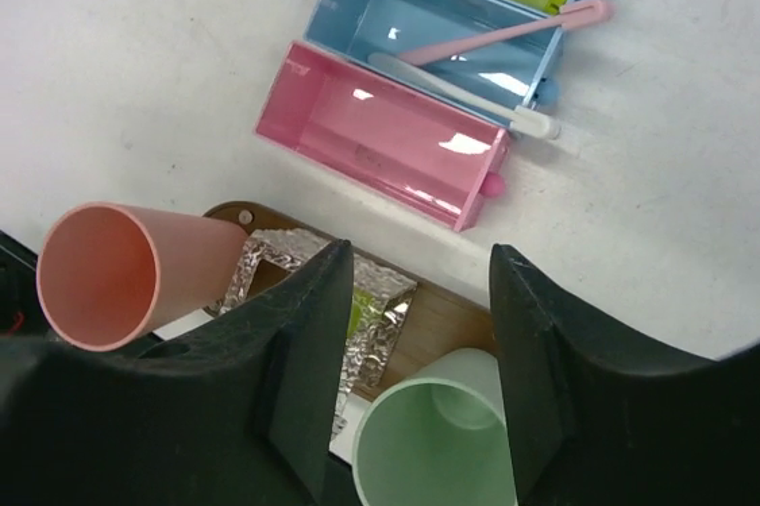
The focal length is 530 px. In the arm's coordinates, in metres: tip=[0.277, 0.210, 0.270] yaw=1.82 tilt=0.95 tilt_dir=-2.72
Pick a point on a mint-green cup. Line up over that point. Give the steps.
Mint-green cup: at (429, 443)
Going straight down, the gripper lands at: (502, 234)
Error right in the image ≈ -0.040 m
Error up in the image ≈ -0.133 m
Image right, in the arm's axes = (cos(yaw), sin(yaw)) = (cos(1.82), sin(1.82)) = (-0.247, 0.969)
Image up, in the arm's axes = (-sin(yaw), cos(yaw)) = (-0.969, -0.247)
Move = error right × image right + error up × image up = -0.040 × (-0.247, 0.969) + (-0.133) × (-0.969, -0.247) = (0.139, -0.006) m
Target = tip + move = (0.277, 0.210) + (0.139, -0.006) = (0.416, 0.204) m
Length of the move = √(0.139² + (-0.006)²) = 0.139 m
Lined up before the move (within 0.02 m)? 0.139 ≥ 0.02, so no
